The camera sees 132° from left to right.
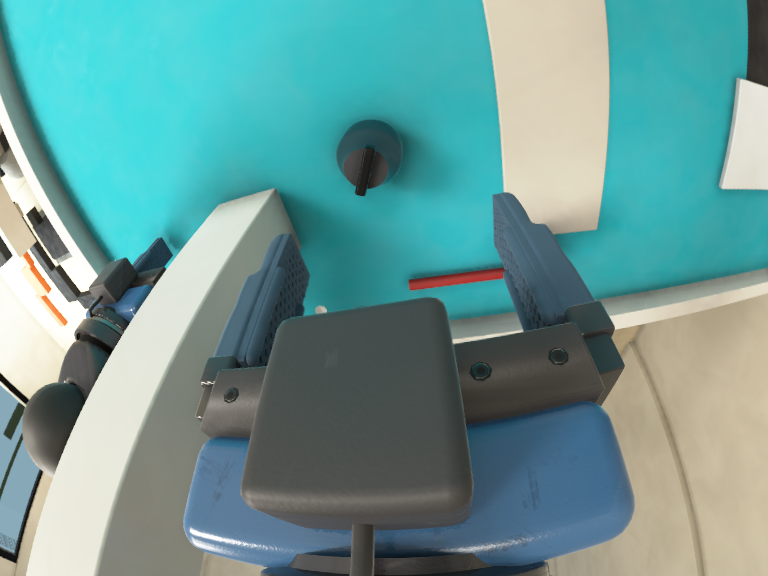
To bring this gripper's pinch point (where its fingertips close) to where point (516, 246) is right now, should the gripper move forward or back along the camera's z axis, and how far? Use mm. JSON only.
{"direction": "back", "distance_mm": 45}

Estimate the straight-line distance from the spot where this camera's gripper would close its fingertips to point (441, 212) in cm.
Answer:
15.6

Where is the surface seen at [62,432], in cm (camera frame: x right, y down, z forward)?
(-20.4, 9.2, 12.6)

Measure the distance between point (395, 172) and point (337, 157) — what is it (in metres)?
0.046

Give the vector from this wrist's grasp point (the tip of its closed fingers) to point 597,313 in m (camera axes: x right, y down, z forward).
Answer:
(0.054, 0.032, -0.078)

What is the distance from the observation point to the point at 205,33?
7.36 inches

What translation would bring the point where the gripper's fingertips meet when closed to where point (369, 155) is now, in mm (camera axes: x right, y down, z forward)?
(-15, -64, 55)

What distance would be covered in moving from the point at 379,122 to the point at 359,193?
0.064 m

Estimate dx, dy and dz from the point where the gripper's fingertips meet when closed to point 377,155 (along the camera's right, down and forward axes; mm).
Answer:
(-9, -67, 63)

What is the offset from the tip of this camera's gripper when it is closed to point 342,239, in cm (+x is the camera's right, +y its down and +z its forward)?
(-4.6, -2.3, 16.8)

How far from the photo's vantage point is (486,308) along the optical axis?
378 mm

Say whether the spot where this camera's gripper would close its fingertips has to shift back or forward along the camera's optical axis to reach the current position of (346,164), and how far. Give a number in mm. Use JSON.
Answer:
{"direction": "forward", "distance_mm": 68}

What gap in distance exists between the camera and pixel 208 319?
0.181 m

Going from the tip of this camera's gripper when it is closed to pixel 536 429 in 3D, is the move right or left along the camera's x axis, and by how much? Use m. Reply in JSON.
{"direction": "right", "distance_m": 0.024}

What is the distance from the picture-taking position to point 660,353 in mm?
1534

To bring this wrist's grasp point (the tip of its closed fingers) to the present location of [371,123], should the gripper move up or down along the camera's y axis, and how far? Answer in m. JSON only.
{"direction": "up", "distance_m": 0.101}

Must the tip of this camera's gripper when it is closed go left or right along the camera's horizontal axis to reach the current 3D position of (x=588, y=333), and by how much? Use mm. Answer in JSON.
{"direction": "right", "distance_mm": 49}

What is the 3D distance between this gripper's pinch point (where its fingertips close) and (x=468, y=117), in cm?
15.0

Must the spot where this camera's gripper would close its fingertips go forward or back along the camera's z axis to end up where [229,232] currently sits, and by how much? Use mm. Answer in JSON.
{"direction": "forward", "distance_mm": 84}

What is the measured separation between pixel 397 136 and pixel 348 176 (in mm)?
54
